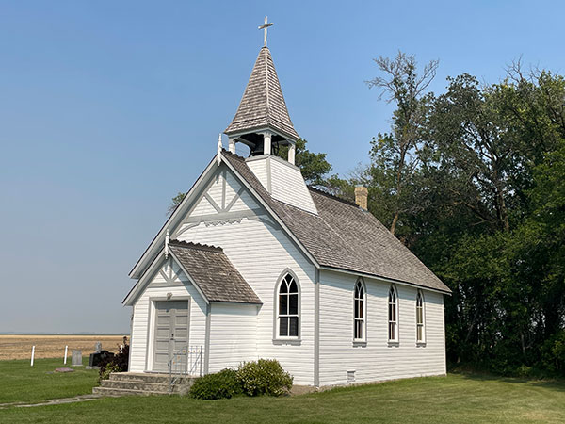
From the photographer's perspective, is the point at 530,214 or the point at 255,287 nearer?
the point at 255,287

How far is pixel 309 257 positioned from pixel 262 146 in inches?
263

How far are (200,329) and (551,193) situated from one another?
1709 centimetres

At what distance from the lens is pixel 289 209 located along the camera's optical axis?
2219 centimetres

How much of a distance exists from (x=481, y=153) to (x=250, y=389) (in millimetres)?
23389

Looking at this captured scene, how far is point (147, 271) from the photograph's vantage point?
65.5ft

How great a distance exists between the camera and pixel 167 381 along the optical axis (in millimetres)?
18156

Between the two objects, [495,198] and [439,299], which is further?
[495,198]

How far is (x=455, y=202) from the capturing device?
117 feet

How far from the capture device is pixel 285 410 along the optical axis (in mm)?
14953

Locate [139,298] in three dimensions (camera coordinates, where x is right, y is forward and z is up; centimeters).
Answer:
(-490, 2027, -296)

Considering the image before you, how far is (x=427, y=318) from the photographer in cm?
2800

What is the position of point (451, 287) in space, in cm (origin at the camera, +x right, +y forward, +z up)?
(966, 3375, -433)

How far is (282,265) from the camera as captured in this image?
20438 millimetres

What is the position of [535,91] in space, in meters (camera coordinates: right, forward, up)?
(13.69, 31.95, 6.50)

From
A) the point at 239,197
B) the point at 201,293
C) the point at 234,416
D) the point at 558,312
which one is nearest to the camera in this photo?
the point at 234,416

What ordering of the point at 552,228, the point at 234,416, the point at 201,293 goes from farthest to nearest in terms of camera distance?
the point at 552,228 → the point at 201,293 → the point at 234,416

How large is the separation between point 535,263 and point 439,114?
1108cm

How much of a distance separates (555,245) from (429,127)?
12.0 metres

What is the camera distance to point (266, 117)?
23.1 metres

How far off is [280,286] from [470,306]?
17.6 metres

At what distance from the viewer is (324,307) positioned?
19.8m

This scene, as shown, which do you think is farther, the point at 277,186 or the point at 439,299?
the point at 439,299
